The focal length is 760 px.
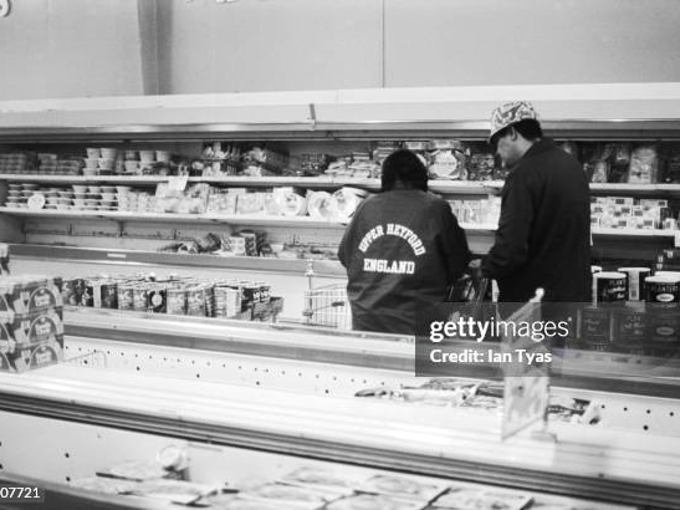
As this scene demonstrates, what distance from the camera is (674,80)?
553 cm

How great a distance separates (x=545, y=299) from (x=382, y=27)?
3926 mm

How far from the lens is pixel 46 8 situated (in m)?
7.55

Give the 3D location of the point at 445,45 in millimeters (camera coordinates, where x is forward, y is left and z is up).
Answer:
(6184, -861, 1706)

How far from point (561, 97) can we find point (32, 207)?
5.01 meters

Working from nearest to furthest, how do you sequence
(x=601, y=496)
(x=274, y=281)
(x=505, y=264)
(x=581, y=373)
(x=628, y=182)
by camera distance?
(x=601, y=496)
(x=581, y=373)
(x=505, y=264)
(x=628, y=182)
(x=274, y=281)

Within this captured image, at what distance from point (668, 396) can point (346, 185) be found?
4.04 meters

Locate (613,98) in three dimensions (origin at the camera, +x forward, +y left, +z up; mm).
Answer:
(5011, -1809, 1032)

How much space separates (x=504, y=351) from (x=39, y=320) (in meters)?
1.44

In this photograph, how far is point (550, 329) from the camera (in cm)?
219

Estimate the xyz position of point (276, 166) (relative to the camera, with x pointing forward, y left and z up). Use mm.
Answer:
(6419, 535, 750)

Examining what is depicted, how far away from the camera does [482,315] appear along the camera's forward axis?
98.3 inches

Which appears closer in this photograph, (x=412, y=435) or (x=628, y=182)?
(x=412, y=435)

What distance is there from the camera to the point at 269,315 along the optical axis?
13.3 ft

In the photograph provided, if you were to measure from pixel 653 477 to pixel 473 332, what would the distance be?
1079mm

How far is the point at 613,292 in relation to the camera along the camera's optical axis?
281cm

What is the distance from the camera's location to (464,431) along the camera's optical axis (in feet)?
5.65

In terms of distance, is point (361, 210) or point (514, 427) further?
point (361, 210)

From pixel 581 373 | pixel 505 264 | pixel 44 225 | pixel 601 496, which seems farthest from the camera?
pixel 44 225

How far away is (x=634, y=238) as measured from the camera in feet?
18.2

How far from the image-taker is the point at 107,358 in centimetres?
307

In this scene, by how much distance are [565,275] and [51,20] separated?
6326mm

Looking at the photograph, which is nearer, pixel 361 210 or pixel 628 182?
pixel 361 210
